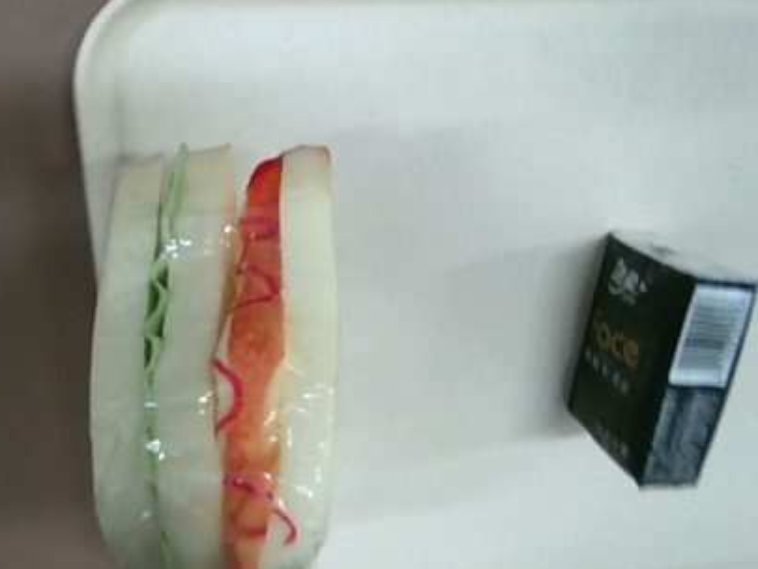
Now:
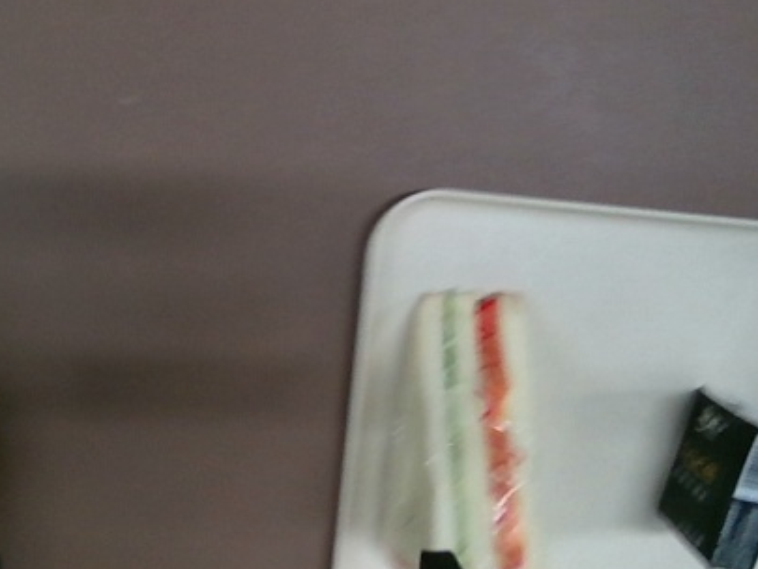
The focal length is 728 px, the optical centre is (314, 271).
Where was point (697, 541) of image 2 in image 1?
[621, 453]
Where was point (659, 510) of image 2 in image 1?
[570, 407]
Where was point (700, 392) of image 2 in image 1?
[612, 237]
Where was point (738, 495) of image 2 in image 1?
[674, 377]
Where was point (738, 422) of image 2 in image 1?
[667, 273]
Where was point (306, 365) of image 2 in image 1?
[26, 285]
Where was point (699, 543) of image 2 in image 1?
[624, 455]
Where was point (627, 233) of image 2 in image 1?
[482, 10]
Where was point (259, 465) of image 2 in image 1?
out of view
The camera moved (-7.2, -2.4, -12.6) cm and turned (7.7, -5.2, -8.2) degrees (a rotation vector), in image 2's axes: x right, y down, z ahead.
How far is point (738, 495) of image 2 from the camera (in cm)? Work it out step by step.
Same point in image 1: (674, 377)
Lens distortion: small
Without the rotation = (674, 377) rotated by (-7.7, 5.2, 8.2) degrees = (747, 548)
Shift in y = 548 - 495 = 53 px
Pixels from centre = 548 - 271 = 277 px
Depth = (focal length * move down - pixels from centre * move ahead) / shift = (728 * (-2.4) - 277 * (-12.6)) / 53 = (-1747.2 - (-3490.2)) / 53 = 1743 / 53 = 32.9 cm
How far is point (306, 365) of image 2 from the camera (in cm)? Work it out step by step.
Same point in image 1: (26, 285)
Lens distortion: small
Without the rotation = (26, 285) rotated by (-7.7, 5.2, 8.2) degrees = (92, 346)
Shift in x = 92 - 306 = -214 px
Pixels from centre = 92 - 314 = -222 px
Depth = (focal length * move right - pixels from centre * move ahead) / shift = (728 * (-7.2) - (-222) * (-12.6)) / (-214) = (-5241.6 - 2797.2) / (-214) = -8038.8 / (-214) = 37.6 cm
